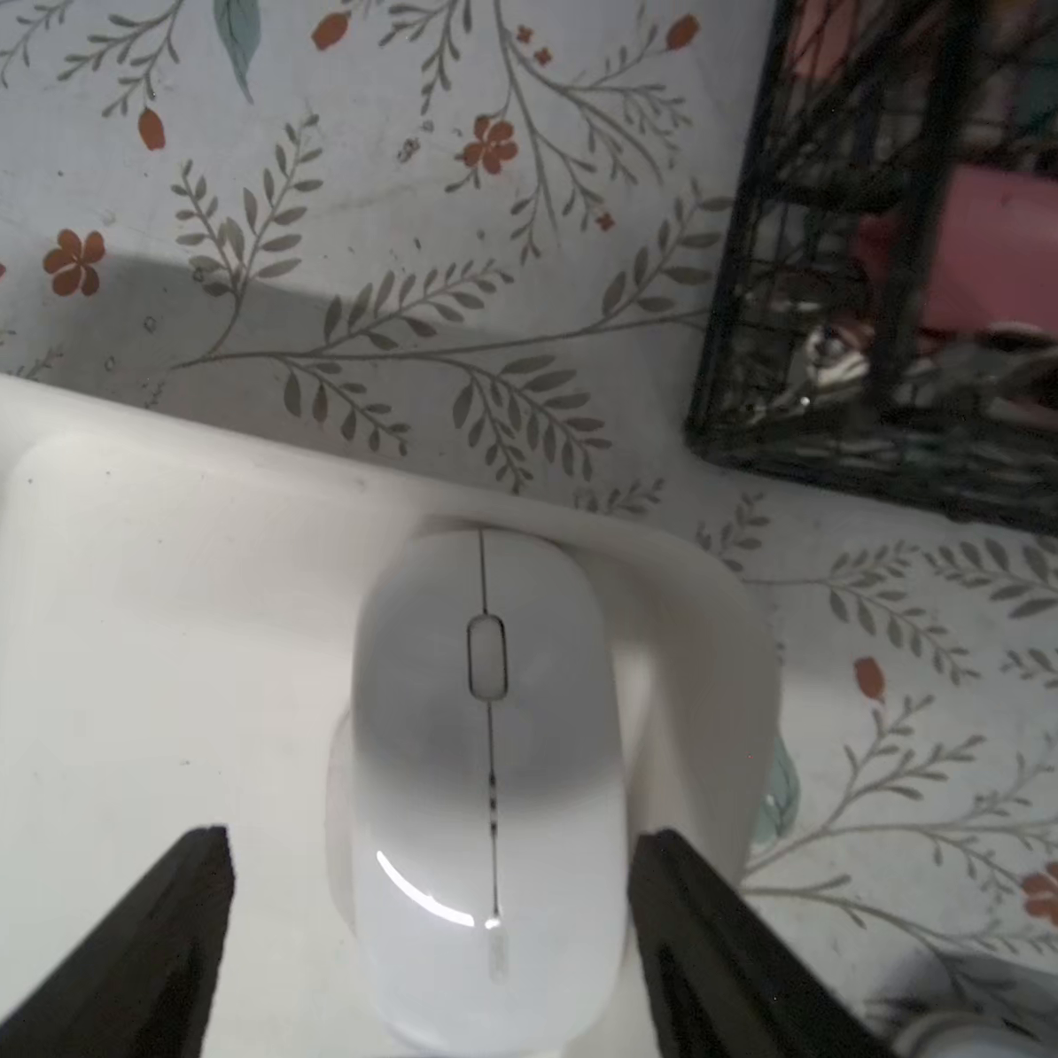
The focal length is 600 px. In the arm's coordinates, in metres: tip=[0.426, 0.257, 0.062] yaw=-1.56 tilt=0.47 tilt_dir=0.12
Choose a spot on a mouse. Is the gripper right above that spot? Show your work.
Mouse: pixel (486, 793)
Where the gripper would land: (454, 808)
Error right in the image ≈ 0.006 m
Error up in the image ≈ 0.003 m
Image right, in the arm's axes = (cos(yaw), sin(yaw)) = (cos(-1.56), sin(-1.56)) = (0.011, -1.000)
Image up, in the arm's axes = (-sin(yaw), cos(yaw)) = (1.000, 0.011)
Move = error right × image right + error up × image up = 0.006 × (0.011, -1.000) + 0.003 × (1.000, 0.011) = (0.003, -0.006) m
Goal = tip + move = (0.426, 0.257) + (0.003, -0.006) = (0.429, 0.251) m
Distance to move = √(0.003² + (-0.006)²) = 0.007 m
Lined up (within 0.02 m)? 0.007 < 0.02, so yes
